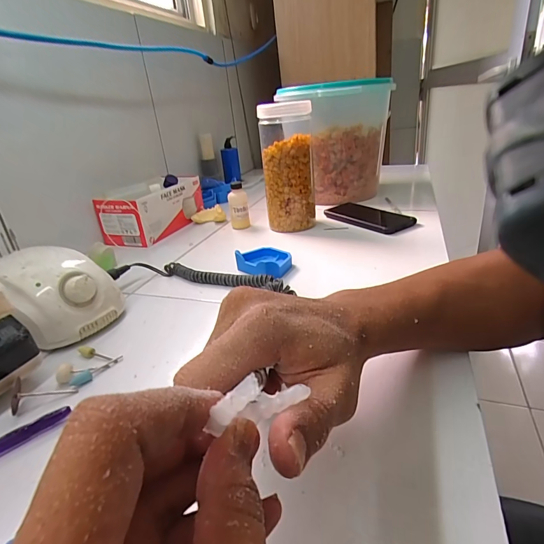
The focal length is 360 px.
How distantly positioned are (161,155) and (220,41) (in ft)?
1.604

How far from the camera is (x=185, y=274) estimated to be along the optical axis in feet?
1.647

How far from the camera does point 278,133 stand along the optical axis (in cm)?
59.1

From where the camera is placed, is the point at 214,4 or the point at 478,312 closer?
the point at 478,312

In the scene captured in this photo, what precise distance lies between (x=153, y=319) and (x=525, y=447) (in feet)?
4.395

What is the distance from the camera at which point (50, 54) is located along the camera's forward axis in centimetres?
60.3

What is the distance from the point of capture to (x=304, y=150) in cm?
59.1

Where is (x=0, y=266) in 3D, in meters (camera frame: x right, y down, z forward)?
(-0.302, -0.006, 0.398)

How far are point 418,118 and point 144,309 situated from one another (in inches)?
78.94

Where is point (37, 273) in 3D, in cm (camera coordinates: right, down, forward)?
(-24.7, 0.2, 37.7)

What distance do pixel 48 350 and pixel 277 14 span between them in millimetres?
1114

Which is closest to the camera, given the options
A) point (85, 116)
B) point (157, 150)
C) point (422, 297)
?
point (422, 297)

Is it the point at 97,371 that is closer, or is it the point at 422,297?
the point at 422,297

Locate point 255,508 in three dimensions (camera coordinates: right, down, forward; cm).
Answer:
(-0.6, 7.8, 11.8)

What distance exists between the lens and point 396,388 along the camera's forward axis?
0.947 ft

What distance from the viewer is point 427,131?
1.847 m

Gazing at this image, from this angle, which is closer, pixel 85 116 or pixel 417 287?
pixel 417 287

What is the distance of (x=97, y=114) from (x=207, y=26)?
52.1 centimetres

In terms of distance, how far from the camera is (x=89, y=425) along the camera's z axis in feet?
0.295

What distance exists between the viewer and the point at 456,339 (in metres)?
0.291

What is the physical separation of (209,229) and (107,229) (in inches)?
7.53

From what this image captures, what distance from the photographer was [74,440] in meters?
0.088

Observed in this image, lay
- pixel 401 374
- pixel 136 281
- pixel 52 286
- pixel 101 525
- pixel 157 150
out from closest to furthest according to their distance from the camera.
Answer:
pixel 101 525
pixel 401 374
pixel 52 286
pixel 136 281
pixel 157 150
